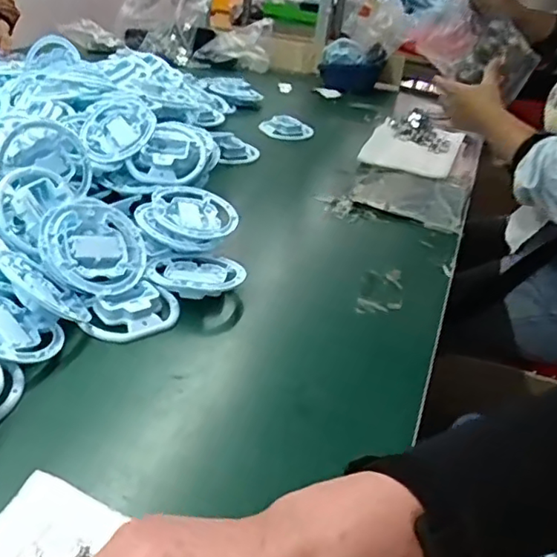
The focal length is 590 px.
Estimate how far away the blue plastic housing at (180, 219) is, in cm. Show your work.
Edges: (133, 218), (239, 218)
Real size ≈ 12.3 cm
Size in the image = 239 - 133 = 106 px
Depth = focal length · real size / size in the image = 590 · 12.3 / 106 = 68.5 cm
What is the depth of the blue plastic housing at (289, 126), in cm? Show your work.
Edges: (258, 125), (314, 131)
Real size ≈ 10.2 cm
Size in the image = √((314 - 258)² + (131 - 125)²) = 56 px
Depth = focal length · real size / size in the image = 590 · 10.2 / 56 = 107.5 cm
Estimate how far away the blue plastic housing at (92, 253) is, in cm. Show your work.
Edges: (38, 247), (146, 247)
Real size ≈ 11.0 cm
Size in the image = 146 - 38 = 108 px
Depth = focal length · real size / size in the image = 590 · 11.0 / 108 = 60.1 cm
